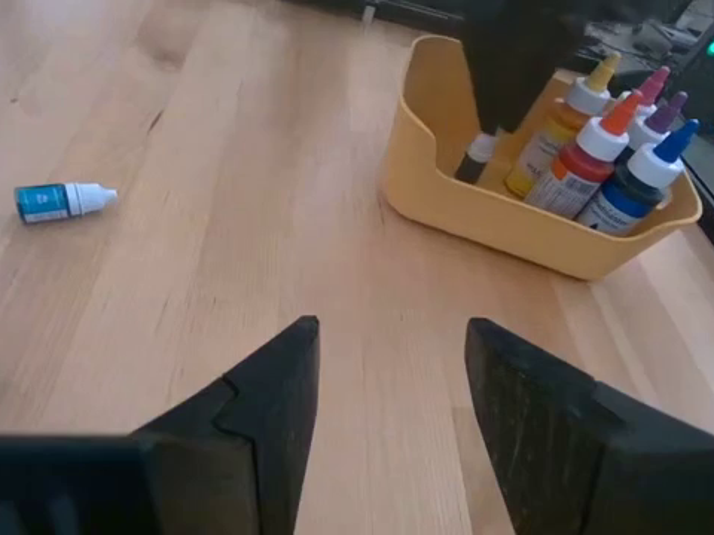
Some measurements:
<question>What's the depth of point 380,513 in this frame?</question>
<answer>Close to 200 millimetres.</answer>
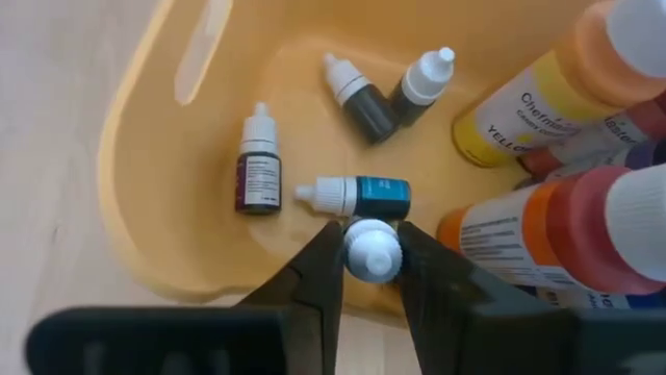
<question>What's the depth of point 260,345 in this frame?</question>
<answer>Close to 35 millimetres.</answer>
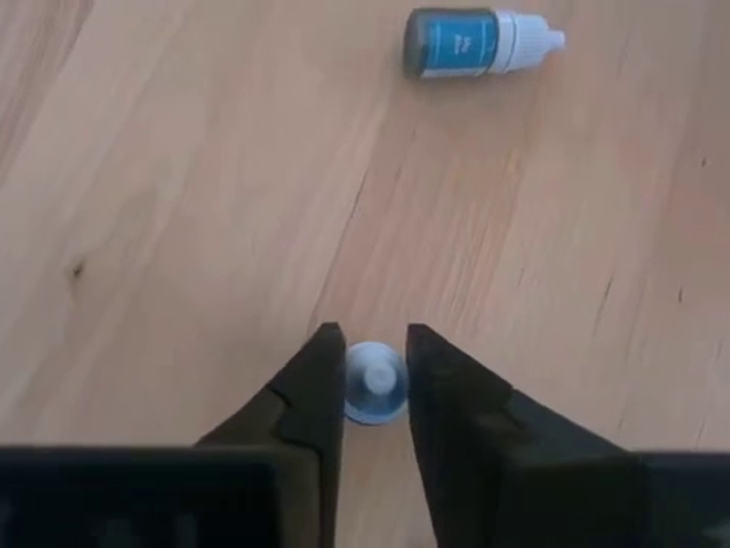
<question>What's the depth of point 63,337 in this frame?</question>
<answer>Close to 118 millimetres.</answer>
